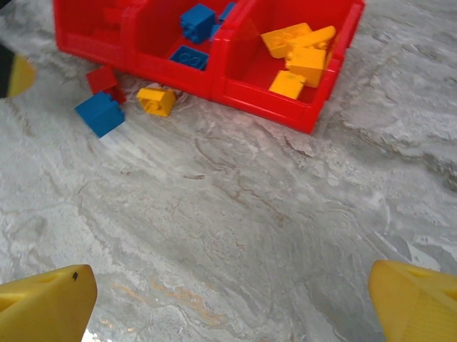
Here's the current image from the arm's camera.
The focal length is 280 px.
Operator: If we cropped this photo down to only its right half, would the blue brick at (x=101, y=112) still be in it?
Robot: No.
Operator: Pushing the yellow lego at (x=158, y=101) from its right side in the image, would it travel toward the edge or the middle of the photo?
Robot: The edge.
